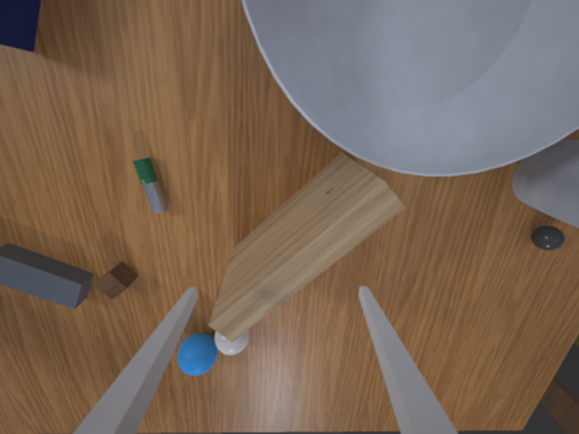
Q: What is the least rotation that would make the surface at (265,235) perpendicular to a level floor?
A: Approximately 0 degrees.
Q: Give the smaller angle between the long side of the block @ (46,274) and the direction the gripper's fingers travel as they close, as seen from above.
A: Approximately 29 degrees.
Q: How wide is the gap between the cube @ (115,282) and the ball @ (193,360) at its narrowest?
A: Approximately 8.7 cm.
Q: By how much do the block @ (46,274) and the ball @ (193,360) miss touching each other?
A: Approximately 11.4 cm.
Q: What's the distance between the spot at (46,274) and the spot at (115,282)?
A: Approximately 6.6 cm.
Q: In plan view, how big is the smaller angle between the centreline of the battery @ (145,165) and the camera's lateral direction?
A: Approximately 80 degrees.
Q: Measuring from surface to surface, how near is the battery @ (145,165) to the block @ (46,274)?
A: Approximately 10.6 cm.
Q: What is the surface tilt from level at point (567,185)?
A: Approximately 89 degrees.
